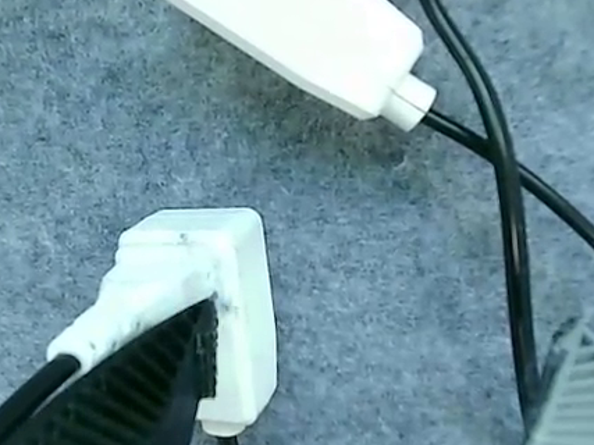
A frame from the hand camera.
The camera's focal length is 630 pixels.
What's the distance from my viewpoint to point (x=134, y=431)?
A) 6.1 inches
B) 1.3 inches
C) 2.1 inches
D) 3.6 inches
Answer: D)
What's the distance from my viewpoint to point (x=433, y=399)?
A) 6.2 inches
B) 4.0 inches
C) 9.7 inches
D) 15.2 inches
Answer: A)
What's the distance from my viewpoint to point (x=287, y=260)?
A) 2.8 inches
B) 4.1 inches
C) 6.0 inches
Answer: C)
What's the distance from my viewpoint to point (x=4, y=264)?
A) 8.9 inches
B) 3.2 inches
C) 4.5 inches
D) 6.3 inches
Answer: D)
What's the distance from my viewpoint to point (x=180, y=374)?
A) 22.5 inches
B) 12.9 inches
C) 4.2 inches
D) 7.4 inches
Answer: C)
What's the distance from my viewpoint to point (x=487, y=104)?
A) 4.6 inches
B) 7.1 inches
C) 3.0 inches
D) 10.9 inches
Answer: A)
